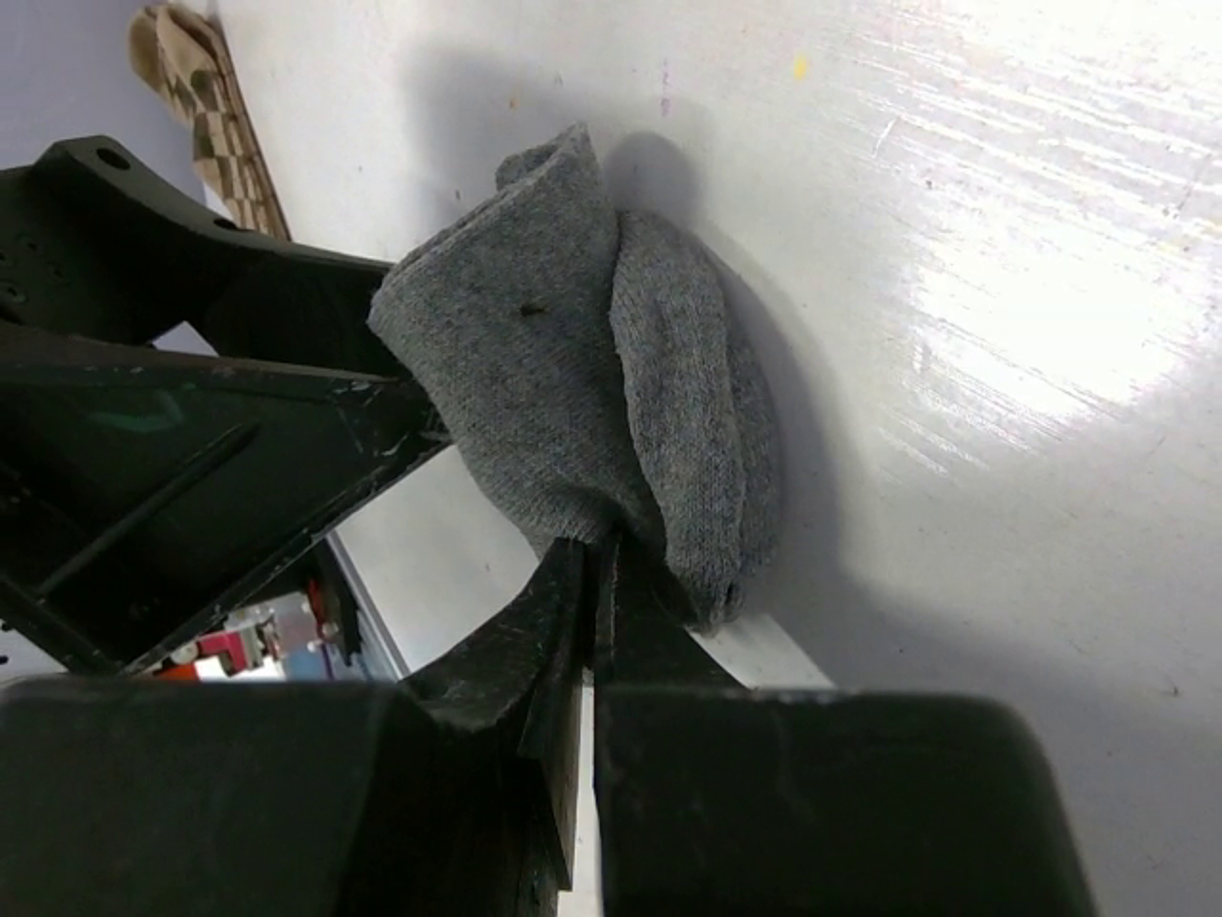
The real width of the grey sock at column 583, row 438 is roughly 7.8 cm.
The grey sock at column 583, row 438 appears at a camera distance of 13.7 cm.
